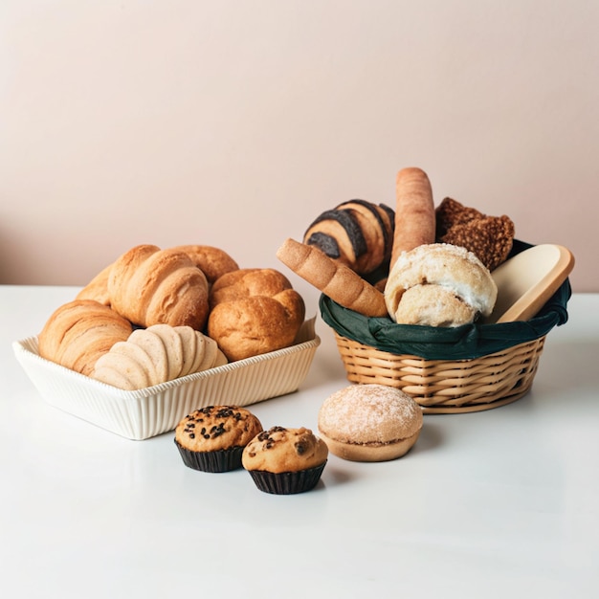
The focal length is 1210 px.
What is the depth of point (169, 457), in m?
1.018
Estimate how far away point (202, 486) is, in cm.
96.5
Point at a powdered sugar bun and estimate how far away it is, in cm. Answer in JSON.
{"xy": [444, 277], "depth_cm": 106.2}
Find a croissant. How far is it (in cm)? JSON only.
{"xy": [157, 357], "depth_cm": 104.5}
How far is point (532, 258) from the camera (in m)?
1.173
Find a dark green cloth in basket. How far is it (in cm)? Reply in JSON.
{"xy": [443, 336], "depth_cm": 103.6}
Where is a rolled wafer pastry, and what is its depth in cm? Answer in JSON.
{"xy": [332, 278], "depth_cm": 109.6}
